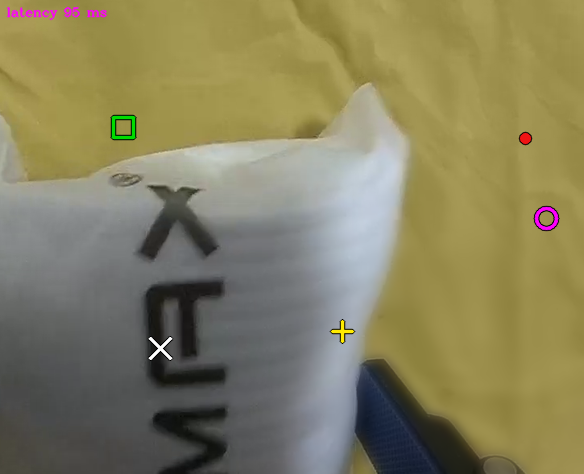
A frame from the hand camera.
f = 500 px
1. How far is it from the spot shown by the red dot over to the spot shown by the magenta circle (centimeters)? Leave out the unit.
2.5
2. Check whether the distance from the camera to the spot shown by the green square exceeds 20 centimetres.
No.
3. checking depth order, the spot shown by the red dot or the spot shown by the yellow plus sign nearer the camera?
spot shown by the yellow plus sign
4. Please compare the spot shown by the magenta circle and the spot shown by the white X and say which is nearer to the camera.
spot shown by the white X
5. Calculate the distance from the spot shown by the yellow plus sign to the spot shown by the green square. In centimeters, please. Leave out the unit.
6.3
